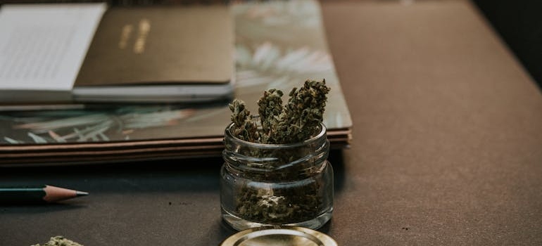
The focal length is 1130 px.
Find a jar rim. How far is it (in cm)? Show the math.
Position in the image: (276, 145)
Opposite edges: (226, 136), (324, 136)
Size in pixels = 324 - 226 = 98 px
True size ≈ 3.8 cm
Depth = focal length × true size / size in pixels = 1130 × 3.8 / 98 = 43.8 cm
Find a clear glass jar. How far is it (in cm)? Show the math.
Position in the image: (276, 183)
Opposite edges: (220, 184), (331, 183)
Size in pixels = √((331 - 220)² + (184 - 183)²) = 111 px
True size ≈ 4.3 cm
Depth = focal length × true size / size in pixels = 1130 × 4.3 / 111 = 43.8 cm
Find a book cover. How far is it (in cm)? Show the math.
Position in the image: (160, 55)
Opposite edges: (81, 68), (233, 44)
Size in pixels = √((233 - 81)² + (68 - 44)²) = 154 px
True size ≈ 8.1 cm
Depth = focal length × true size / size in pixels = 1130 × 8.1 / 154 = 59.4 cm
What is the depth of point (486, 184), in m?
0.491
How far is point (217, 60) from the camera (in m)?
0.583
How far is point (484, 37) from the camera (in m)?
0.714
